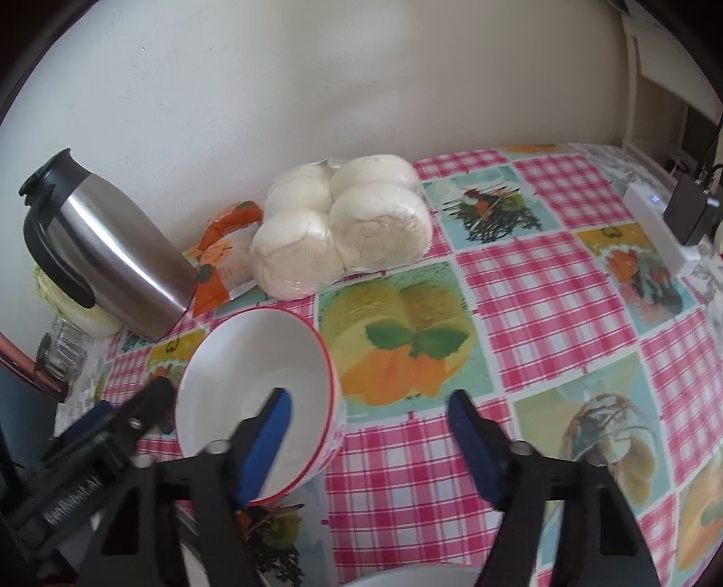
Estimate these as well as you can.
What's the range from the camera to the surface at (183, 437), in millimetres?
The surface at (183, 437) is at a depth of 133 millimetres.
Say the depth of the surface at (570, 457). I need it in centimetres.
Relative to the camera, the surface at (570, 457) sits at a depth of 12.0 centimetres.
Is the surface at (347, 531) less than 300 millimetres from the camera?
Yes.
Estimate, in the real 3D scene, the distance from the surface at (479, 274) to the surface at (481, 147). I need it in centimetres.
A string stretched from the surface at (479, 274) to the surface at (481, 147) would measure 27.0 centimetres.
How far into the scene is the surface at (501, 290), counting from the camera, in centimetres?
The surface at (501, 290) has a depth from the camera of 19.2 centimetres.
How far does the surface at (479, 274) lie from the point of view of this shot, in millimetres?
From the lens, the surface at (479, 274) is about 204 millimetres away.
